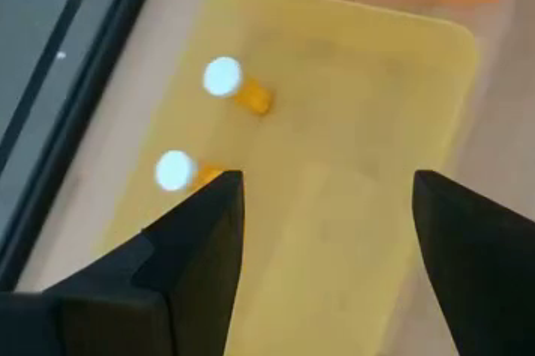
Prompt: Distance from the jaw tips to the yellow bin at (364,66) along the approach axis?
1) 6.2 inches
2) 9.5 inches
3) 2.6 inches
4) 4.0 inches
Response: 2

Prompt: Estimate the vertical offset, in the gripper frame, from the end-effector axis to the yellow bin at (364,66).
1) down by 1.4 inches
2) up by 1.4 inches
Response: 1

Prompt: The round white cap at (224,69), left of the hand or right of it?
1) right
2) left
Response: 2

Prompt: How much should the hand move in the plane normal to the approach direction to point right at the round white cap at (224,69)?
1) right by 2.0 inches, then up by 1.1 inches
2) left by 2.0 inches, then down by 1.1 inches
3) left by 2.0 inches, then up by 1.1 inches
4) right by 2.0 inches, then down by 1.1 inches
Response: 2

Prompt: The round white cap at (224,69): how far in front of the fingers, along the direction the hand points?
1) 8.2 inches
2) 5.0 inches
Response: 1

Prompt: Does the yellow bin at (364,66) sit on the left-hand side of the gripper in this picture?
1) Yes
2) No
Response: 2

